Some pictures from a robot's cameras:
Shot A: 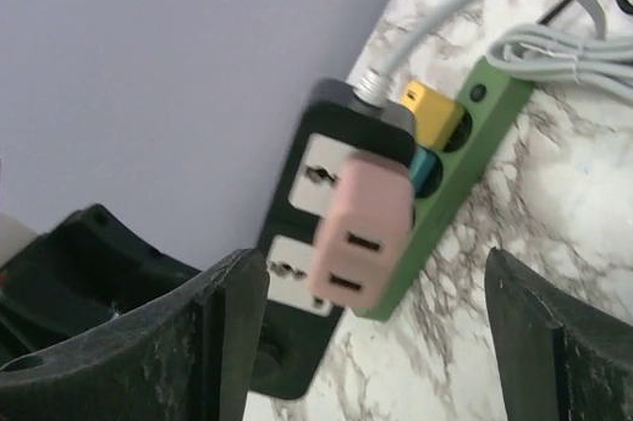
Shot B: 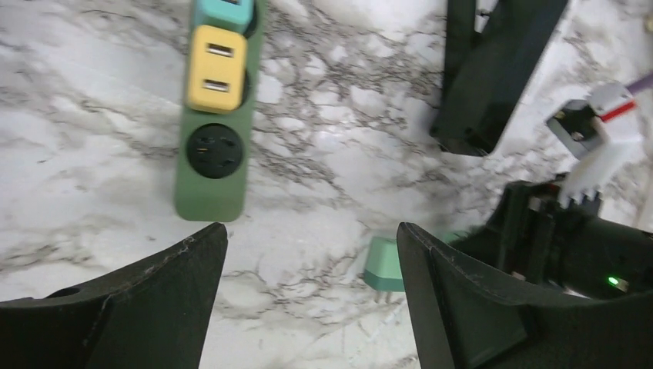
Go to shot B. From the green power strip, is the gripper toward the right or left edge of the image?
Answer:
right
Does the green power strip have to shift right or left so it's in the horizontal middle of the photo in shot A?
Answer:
left
